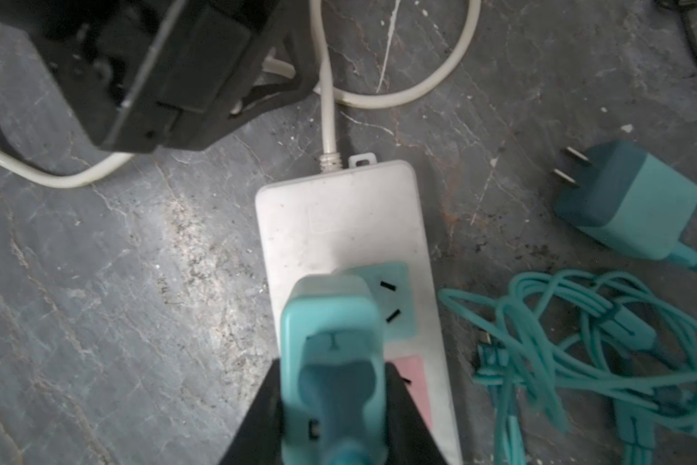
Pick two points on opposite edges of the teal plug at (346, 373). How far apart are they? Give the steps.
Actual size ≈ 2.5 cm
Opposite edges: (280, 374), (384, 373)
Size in pixels = sqrt((384 - 280)^2 + (374 - 373)^2) = 104 px
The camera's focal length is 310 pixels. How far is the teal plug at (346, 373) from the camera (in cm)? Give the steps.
Depth = focal length * actual size / size in pixels = 310 * 2.5 / 104 = 7.5 cm
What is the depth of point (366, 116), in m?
0.176
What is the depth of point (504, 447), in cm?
16.2
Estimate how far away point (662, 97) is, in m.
0.174
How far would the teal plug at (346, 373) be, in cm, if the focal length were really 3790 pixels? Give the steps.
Depth = focal length * actual size / size in pixels = 3790 * 2.5 / 104 = 91.1 cm
